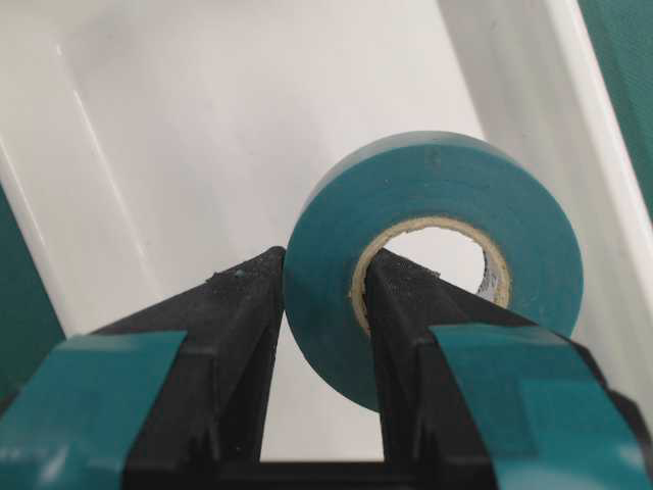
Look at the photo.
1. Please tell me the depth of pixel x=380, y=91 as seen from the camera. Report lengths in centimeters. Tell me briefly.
Estimated at 25.7 centimetres.
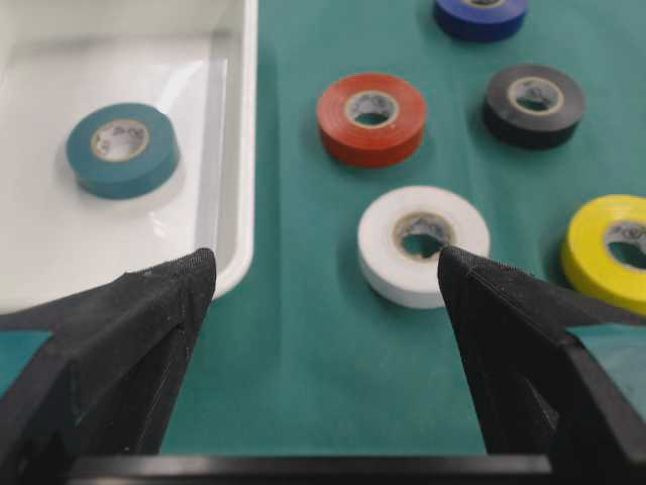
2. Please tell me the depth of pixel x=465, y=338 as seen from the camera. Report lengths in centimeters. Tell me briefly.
Estimated at 14.4 centimetres.
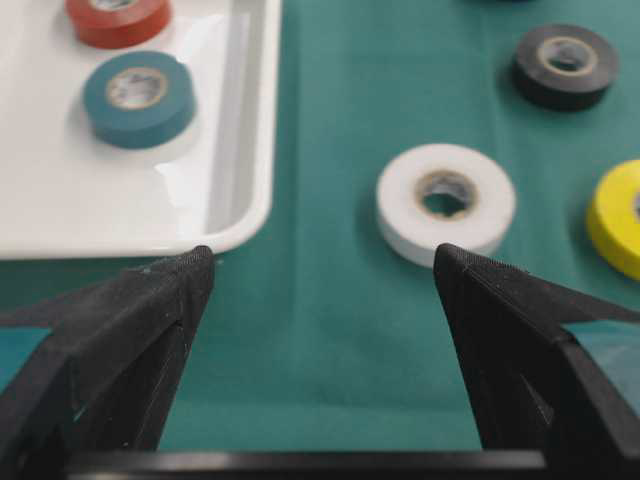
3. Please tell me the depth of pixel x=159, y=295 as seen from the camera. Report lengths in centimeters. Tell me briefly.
Estimated at 12.6 centimetres.
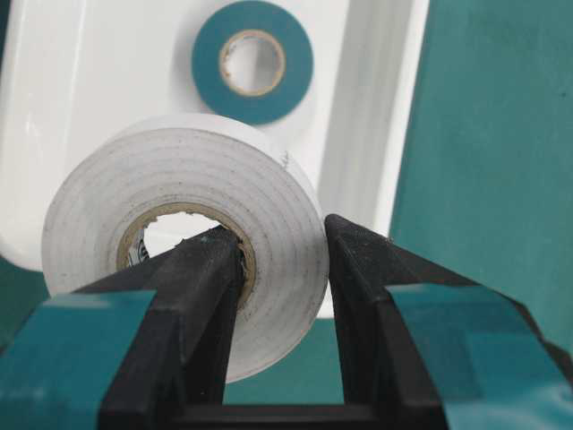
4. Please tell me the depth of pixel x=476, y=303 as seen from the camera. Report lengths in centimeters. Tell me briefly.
Estimated at 8.9 centimetres.
